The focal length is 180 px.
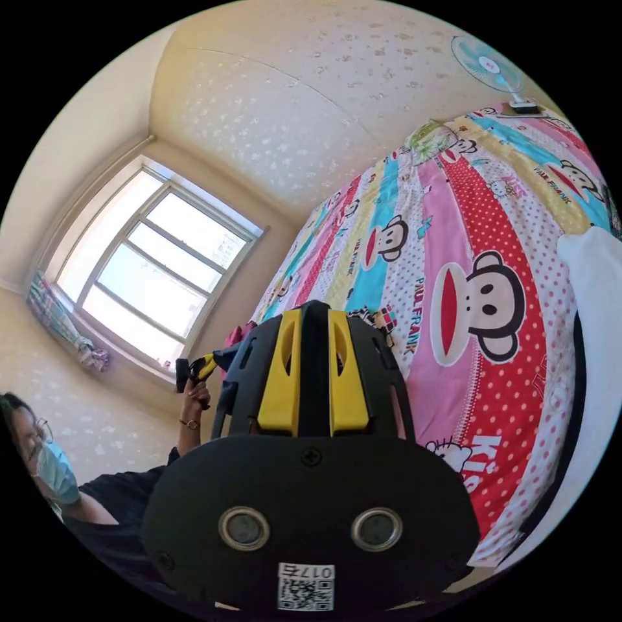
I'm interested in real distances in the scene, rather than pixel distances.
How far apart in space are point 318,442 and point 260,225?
6.797ft

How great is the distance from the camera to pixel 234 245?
73.36 inches

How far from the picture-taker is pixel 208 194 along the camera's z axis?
58.58 inches

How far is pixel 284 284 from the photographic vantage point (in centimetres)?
103.8

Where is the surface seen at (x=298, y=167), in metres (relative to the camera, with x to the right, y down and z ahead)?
(-0.107, -1.299, 1.278)

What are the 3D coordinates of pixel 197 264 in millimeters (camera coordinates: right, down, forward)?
(-1148, -523, 1586)

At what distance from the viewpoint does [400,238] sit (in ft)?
1.505

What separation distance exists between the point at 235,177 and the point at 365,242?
188.1cm

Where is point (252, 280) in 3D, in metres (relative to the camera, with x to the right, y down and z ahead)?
(-0.582, -0.354, 1.737)

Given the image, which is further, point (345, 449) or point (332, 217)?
point (332, 217)

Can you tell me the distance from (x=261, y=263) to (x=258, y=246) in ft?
0.627

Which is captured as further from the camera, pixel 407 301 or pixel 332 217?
pixel 332 217

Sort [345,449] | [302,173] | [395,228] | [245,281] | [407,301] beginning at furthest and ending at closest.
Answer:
[245,281], [302,173], [395,228], [407,301], [345,449]

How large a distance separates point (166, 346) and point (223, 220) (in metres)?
1.453

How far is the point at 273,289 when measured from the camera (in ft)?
3.888

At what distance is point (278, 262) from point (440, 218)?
167.5 cm

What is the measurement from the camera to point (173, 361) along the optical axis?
1.354 metres

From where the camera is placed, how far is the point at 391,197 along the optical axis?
2.026 ft

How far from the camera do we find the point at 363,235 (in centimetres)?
62.5

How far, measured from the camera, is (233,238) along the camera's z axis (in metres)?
1.858

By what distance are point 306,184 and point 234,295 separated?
1.254 metres

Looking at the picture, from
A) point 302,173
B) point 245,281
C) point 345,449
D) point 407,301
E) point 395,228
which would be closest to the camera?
point 345,449

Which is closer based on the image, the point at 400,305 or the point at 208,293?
the point at 400,305
